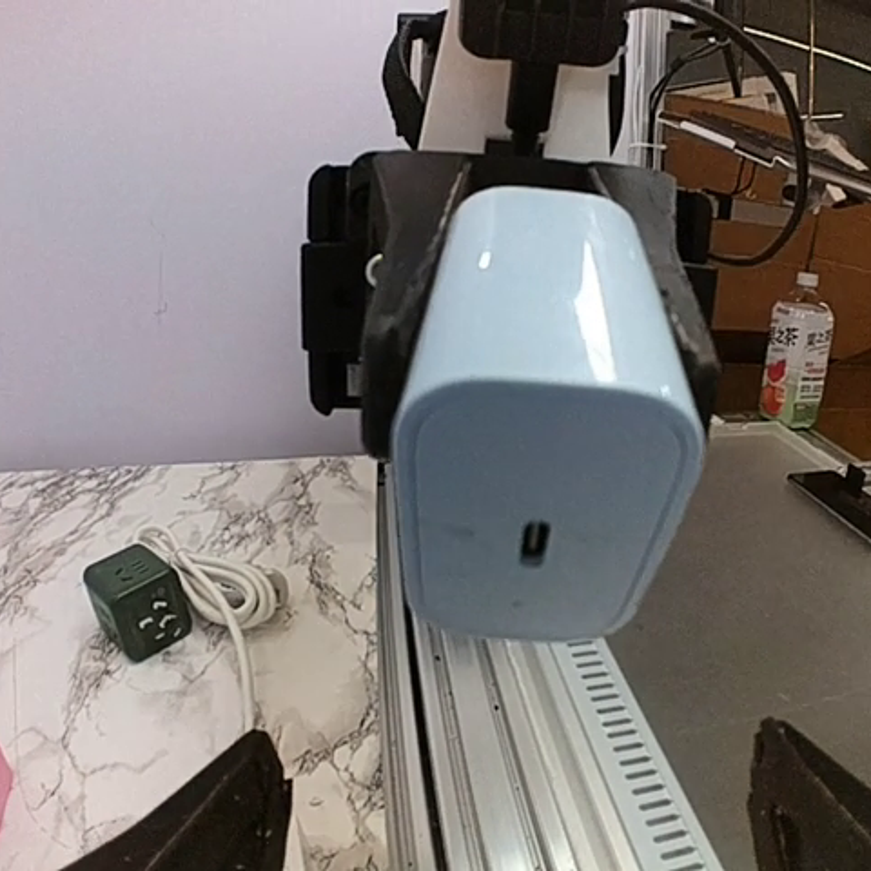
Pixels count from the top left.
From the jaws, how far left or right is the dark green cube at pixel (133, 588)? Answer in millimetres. Left: 250 mm.
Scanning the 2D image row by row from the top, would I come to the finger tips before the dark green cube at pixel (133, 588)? No.
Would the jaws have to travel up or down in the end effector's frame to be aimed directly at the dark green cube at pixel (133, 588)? Down.
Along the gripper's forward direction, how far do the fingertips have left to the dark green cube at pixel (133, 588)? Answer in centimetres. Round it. 21 cm.
